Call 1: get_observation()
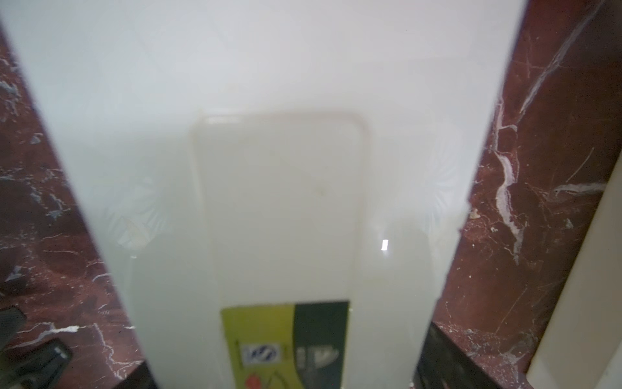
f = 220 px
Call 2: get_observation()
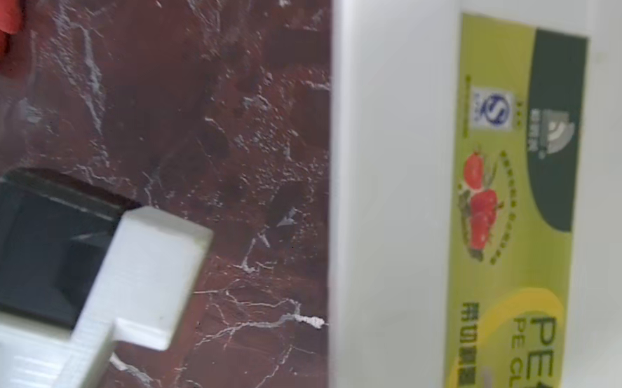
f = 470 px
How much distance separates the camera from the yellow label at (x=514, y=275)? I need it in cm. That's 8.2 centimetres.
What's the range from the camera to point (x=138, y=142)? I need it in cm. Its depth is about 36.9 centimetres.
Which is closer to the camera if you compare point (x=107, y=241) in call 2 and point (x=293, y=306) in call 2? Should be point (x=107, y=241) in call 2.
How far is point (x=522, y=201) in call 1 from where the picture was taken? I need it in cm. Point (x=522, y=201) in call 1 sits about 20.2 centimetres away.
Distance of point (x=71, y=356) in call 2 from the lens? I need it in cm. Around 13.4 centimetres.
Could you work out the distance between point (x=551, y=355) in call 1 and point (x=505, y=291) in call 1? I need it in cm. It's about 9.7 centimetres.
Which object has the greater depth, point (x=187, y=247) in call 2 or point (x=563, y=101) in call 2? That's point (x=187, y=247) in call 2.
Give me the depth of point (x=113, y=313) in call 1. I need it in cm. Roughly 18.5 centimetres.
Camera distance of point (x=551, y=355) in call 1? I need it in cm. Estimated at 24.3 centimetres.
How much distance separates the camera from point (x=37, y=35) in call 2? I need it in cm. Approximately 43.9 centimetres.
